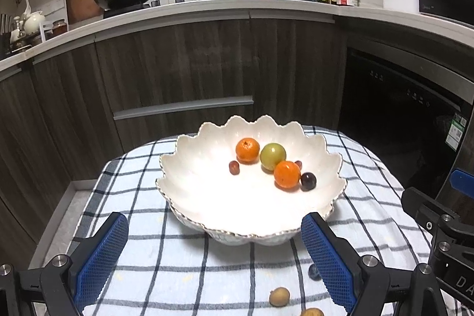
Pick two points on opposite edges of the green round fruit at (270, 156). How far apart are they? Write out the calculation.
Real size ≈ 5.0 cm
Endpoints: (261, 165), (282, 146)
Size in the image = √((282 − 261)² + (165 − 146)²) = 28 px
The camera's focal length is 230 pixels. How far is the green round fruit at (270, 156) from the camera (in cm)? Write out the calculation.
Depth = focal length × real size / size in the image = 230 × 5.0 / 28 = 41.1 cm
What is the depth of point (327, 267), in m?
0.08
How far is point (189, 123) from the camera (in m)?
0.93
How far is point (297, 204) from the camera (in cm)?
32.5
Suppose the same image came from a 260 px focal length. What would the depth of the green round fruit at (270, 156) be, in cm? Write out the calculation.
Depth = focal length × real size / size in the image = 260 × 5.0 / 28 = 46.4 cm
